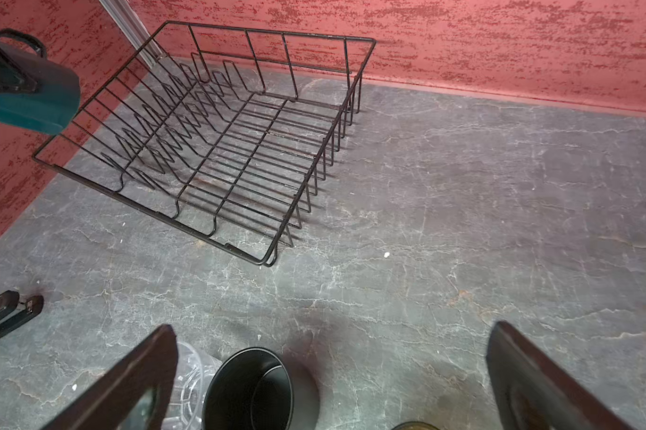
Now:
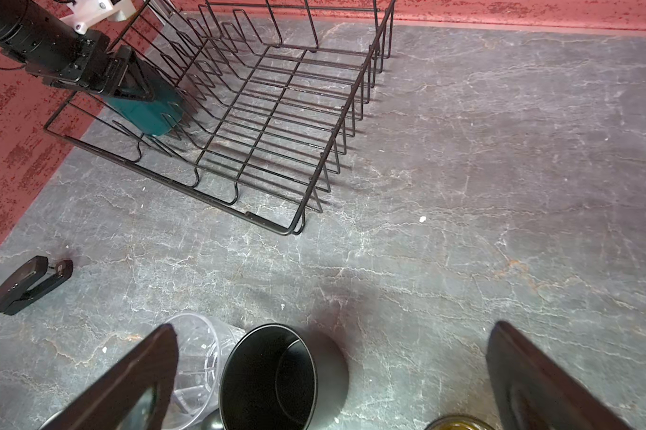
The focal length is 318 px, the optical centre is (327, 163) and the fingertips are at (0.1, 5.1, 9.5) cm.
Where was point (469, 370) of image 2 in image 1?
[425, 390]
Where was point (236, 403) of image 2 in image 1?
[217, 425]
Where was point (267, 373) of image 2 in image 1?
[243, 401]
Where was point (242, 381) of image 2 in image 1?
[223, 405]
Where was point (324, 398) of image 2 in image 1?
[297, 420]
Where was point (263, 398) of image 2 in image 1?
[239, 424]
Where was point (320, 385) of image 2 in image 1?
[295, 406]
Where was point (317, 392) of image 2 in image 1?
[292, 412]
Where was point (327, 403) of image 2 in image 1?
[300, 425]
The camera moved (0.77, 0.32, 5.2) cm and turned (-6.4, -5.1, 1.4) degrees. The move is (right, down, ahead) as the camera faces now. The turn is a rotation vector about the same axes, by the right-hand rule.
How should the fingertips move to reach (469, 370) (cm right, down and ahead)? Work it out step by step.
In image 1: (425, 390)
Lens distortion: small, but non-square pixels can throw off triangulation
Depth ≈ 28.5 cm
Right of the camera ≈ 12.7 cm
Down from the camera ≈ 17.4 cm
From the fingertips = (right, down, depth) − fingertips = (12.7, 17.4, 28.5) − (0.1, 5.1, 9.5) = (12.6, 12.3, 19.0) cm
Would closing now pinch that exact spot? no
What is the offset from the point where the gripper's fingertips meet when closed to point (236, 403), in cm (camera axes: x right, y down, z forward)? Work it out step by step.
In image 1: (217, 425)
Lens distortion: small
Without the rotation = (217, 425) rotated by (6.4, 5.1, -1.4) degrees = (260, 367)
Disparity in y = 367 − 403 = -36 px
Pixels from centre = 367 − 163 = 204 px
Depth = (focal length × move down − pixels from centre × move ahead) ÷ disparity = (318 × 0.32 − 204 × 5.2) ÷ (-36) = (101.76 − 1060.8) ÷ (-36) = -959.04 ÷ (-36) = 26.6 cm
Right of the camera ≈ -7.6 cm
Down from the camera ≈ 18.8 cm
From the fingertips = (right, down, depth) − fingertips = (-7.6, 18.8, 26.6) − (0.1, 5.1, 9.5) = (-7.7, 13.7, 17.1) cm
Would closing now pinch that exact spot? no
